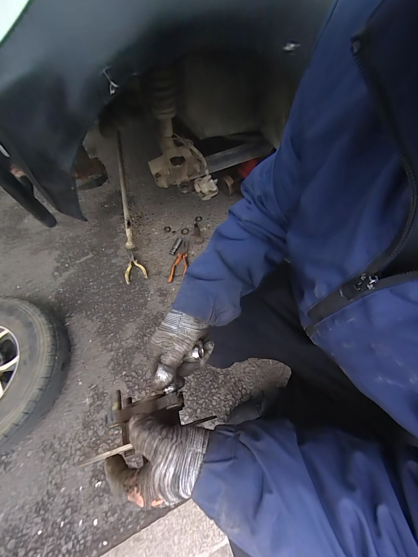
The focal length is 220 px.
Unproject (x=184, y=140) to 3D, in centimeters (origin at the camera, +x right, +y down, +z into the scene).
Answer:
(-8.2, -45.9, 73.6)

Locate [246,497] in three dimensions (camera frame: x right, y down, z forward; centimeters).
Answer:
(3.3, 19.2, 19.4)

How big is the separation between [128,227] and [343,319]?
2.959 feet

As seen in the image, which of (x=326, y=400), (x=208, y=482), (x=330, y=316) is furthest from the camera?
(x=326, y=400)

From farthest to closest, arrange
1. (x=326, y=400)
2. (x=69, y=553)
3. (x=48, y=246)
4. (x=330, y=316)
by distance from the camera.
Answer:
(x=48, y=246), (x=69, y=553), (x=326, y=400), (x=330, y=316)

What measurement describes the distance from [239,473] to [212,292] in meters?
0.200

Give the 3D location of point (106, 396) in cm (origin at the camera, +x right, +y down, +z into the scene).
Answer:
(-32.4, 37.3, 70.1)

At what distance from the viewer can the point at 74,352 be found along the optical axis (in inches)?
30.17

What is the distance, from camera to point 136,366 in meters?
0.735

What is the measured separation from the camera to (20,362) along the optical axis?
2.057 ft

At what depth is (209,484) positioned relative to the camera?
200mm

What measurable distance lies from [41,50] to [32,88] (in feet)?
0.149

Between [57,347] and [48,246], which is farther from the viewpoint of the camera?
[48,246]

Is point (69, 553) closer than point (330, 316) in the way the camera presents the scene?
No

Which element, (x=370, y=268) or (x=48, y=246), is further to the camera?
(x=48, y=246)

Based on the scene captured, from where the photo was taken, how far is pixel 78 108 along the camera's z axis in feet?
1.116

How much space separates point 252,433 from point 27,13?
476mm

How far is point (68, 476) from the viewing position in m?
0.614

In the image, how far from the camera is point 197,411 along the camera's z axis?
664 millimetres

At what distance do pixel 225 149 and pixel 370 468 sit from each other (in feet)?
3.011

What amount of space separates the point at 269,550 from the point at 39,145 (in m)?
0.588

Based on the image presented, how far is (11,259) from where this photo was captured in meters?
0.959

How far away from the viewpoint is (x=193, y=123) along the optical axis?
2.357ft
